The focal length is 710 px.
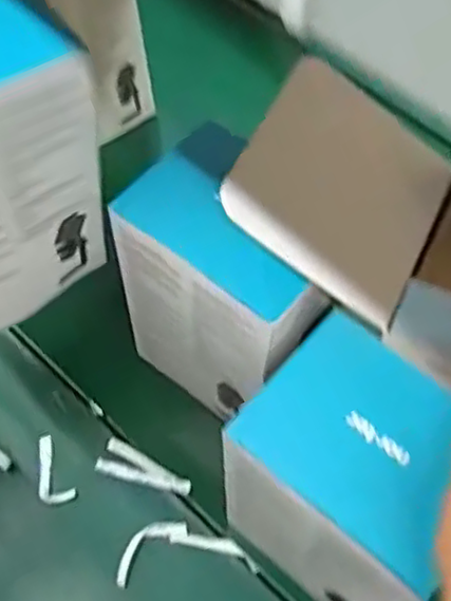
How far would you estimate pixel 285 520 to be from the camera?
0.435m

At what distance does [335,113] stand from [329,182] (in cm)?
5.5

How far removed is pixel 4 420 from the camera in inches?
26.17

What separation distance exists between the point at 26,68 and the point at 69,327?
1.396ft

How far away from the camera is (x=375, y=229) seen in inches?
22.94

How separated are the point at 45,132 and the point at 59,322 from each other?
0.380 meters

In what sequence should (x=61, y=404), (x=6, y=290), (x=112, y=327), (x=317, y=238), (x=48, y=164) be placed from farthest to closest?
(x=112, y=327) > (x=61, y=404) > (x=317, y=238) > (x=6, y=290) > (x=48, y=164)

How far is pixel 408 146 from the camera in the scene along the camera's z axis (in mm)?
549

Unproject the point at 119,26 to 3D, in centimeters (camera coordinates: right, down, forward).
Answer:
(-10.6, -27.4, 73.6)

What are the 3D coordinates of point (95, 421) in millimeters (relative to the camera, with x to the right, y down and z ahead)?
(-123, 116, 670)

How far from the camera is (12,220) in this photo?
1.570 ft

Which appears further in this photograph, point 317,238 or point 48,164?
point 317,238

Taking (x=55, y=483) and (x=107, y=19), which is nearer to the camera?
(x=55, y=483)

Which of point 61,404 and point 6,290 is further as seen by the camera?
point 61,404

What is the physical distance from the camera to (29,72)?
1.329ft

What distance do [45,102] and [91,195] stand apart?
0.107 m

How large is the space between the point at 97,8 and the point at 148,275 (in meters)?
0.313

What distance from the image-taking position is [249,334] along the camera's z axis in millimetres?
496

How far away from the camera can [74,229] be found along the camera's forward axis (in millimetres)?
540

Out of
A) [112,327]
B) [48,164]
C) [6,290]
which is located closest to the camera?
[48,164]

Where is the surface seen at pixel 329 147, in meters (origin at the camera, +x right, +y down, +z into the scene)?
(0.080, -0.117, 0.553)

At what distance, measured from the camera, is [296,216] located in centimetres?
58.4

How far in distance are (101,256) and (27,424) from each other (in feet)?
0.622
